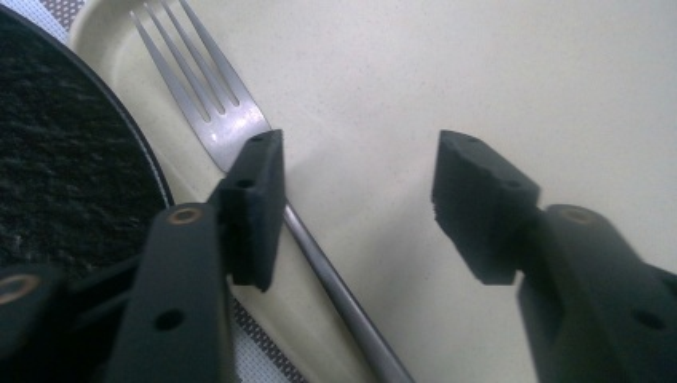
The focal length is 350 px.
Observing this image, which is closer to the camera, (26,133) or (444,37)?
(26,133)

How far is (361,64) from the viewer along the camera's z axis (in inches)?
5.40

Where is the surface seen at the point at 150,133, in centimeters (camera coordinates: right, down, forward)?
(-6.7, -2.1, 12.2)

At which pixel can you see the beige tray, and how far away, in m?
(479, 72), 0.143 m

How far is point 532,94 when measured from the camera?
5.69 inches

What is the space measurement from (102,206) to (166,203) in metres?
0.021

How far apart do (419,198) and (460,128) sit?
0.034 meters

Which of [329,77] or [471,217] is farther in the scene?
[329,77]

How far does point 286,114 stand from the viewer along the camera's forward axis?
131 mm

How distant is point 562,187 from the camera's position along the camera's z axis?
142 mm

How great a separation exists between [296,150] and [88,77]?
6.7 cm

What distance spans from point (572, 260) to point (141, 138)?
11.2 cm

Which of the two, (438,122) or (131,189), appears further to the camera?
(438,122)

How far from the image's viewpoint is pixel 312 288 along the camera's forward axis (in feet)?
0.409

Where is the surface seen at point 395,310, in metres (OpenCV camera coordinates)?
(0.021, 0.044, 0.128)

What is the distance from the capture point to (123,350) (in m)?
0.047

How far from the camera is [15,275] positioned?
6.2 cm

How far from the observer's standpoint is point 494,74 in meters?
0.144
